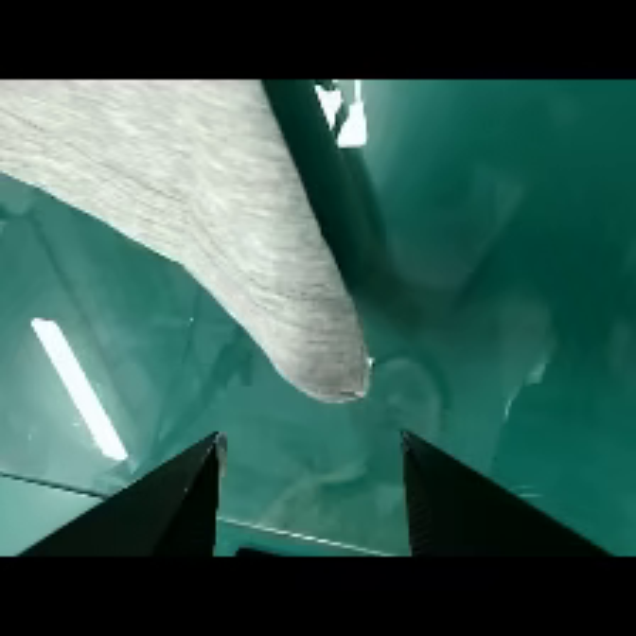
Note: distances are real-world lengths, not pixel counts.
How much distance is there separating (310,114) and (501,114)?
0.043 meters

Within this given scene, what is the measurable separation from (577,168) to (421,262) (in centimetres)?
4.3

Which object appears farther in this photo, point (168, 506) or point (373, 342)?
point (373, 342)

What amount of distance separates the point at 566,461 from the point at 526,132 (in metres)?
0.107

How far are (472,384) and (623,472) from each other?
53mm

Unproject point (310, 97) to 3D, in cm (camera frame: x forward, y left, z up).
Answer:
(15.3, -0.8, 6.0)

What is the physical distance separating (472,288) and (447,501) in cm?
6.8

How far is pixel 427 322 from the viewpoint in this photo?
185mm

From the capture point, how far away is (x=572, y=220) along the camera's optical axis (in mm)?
151

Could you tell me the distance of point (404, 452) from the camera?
0.523 ft

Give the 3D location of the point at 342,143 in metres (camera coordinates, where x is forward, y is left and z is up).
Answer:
(0.158, -0.016, 0.051)

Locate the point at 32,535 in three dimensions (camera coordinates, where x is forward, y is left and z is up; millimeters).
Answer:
(374, 140, -105)

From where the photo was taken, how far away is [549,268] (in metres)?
0.161

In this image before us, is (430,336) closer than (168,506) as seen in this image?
No

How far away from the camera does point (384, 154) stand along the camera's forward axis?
0.513 feet

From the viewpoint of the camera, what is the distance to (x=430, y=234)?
0.166 metres

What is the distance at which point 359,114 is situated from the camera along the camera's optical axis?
0.152 m

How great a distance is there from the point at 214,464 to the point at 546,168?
0.101m

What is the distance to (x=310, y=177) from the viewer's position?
16.7 cm

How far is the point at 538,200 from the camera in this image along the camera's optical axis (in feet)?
0.495

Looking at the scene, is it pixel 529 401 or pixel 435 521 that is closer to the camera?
pixel 435 521
